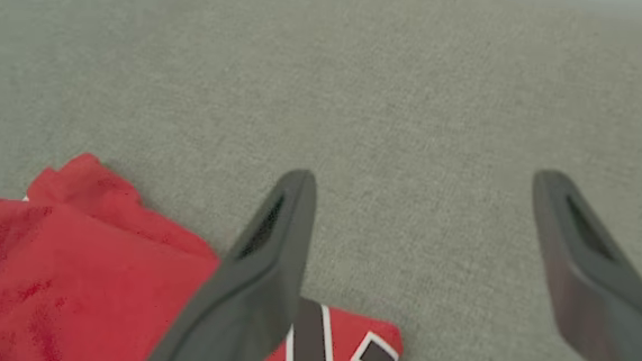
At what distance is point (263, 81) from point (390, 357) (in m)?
0.204

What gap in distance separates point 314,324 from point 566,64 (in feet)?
0.741

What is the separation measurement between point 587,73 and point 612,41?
4.4cm

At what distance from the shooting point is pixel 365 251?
27.2 centimetres

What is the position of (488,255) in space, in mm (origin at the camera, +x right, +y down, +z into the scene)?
(80, 36, 255)

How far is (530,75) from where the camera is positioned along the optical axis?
323 millimetres

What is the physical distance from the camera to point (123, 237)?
10.63 inches

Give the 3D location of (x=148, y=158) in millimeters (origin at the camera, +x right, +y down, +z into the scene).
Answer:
(-99, -14, 340)

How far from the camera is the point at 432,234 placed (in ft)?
0.880

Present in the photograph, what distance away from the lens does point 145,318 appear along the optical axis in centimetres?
25.0

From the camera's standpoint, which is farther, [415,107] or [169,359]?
[415,107]

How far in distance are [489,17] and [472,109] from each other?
10.1 centimetres

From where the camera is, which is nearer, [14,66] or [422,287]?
[422,287]

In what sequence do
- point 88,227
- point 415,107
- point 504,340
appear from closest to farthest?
point 504,340 → point 88,227 → point 415,107

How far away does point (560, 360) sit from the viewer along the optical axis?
8.71 inches

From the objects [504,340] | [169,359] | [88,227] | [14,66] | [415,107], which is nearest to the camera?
[169,359]

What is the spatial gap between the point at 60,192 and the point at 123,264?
6.9cm

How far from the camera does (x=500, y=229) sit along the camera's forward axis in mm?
262

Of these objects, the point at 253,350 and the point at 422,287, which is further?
the point at 422,287

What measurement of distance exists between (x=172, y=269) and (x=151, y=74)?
175 mm

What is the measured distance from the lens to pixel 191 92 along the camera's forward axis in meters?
0.368

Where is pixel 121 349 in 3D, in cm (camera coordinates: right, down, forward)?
(-8.1, 6.9, 24.7)

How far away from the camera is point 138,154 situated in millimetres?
343
